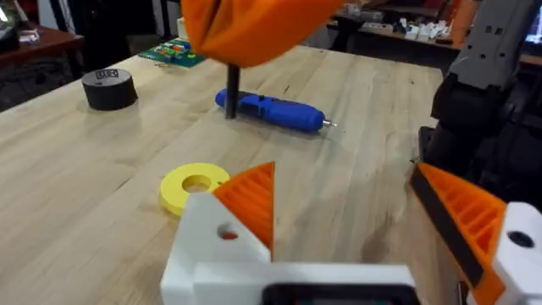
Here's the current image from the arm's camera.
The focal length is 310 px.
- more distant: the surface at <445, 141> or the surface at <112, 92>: the surface at <112, 92>
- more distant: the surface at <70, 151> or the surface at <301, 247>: the surface at <70, 151>
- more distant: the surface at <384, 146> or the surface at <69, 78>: the surface at <69, 78>
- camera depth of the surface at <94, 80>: 57.1 cm
